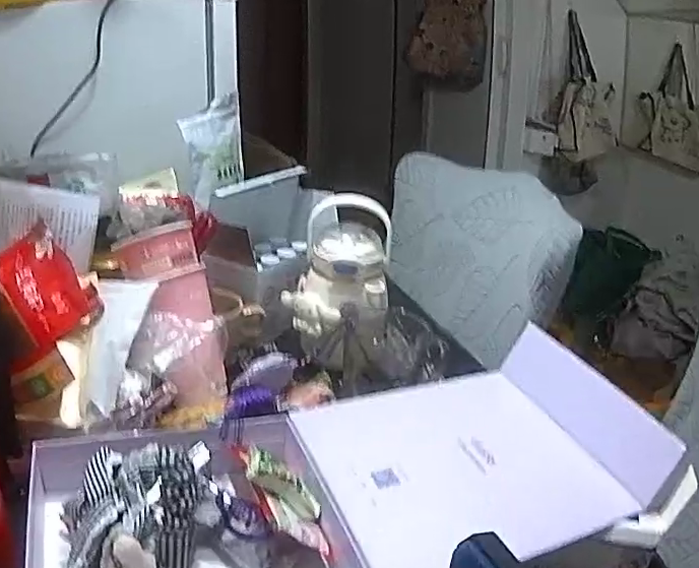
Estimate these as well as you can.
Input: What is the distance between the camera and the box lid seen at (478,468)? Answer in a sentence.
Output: As far as I can tell, the box lid seen at (478,468) is 46.7 cm from the camera.
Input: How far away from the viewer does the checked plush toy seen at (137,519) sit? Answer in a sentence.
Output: The checked plush toy seen at (137,519) appears at a camera distance of 37.7 cm.
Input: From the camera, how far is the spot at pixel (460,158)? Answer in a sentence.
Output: The distance from the camera to the spot at pixel (460,158) is 246.0 cm.
